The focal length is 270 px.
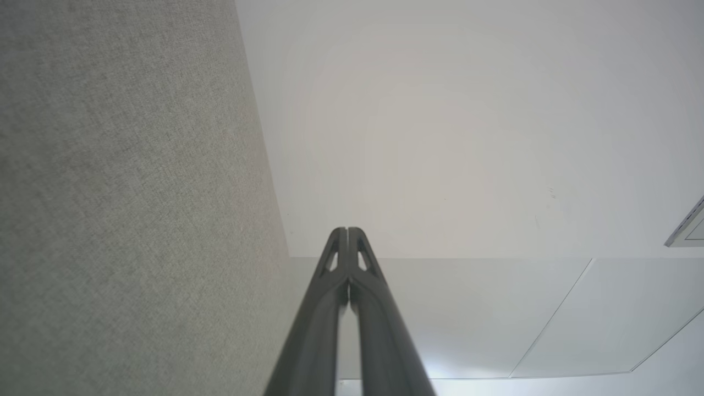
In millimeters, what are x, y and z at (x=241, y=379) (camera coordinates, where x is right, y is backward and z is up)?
(-116, -281, -211)

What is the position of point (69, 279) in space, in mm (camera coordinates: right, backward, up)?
(-127, -114, -43)

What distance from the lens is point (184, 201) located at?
0.191 m

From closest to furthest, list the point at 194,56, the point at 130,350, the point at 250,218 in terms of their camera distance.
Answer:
the point at 130,350, the point at 194,56, the point at 250,218

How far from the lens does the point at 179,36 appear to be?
19.3 cm

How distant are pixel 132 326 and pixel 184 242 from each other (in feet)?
0.195

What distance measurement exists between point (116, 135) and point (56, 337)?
100mm

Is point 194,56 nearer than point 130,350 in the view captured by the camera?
No

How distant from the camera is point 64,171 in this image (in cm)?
11.2

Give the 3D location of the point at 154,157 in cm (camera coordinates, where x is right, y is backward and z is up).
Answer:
(-12.1, -16.4, 1.8)

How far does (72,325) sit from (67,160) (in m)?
0.077

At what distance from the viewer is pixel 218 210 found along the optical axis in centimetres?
23.6

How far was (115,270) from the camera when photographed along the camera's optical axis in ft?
0.449

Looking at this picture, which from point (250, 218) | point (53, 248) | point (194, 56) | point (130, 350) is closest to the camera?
point (53, 248)

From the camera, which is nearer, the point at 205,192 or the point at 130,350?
the point at 130,350

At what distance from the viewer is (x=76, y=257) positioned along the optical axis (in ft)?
0.384

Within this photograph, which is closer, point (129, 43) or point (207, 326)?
point (129, 43)

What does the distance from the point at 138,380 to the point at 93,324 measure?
5.4 centimetres

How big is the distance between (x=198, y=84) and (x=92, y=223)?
0.137m

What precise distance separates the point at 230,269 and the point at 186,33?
20.7 centimetres

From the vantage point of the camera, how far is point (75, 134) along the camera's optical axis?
11.7 cm

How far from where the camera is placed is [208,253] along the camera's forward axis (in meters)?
0.220

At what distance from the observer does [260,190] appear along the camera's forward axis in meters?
0.358
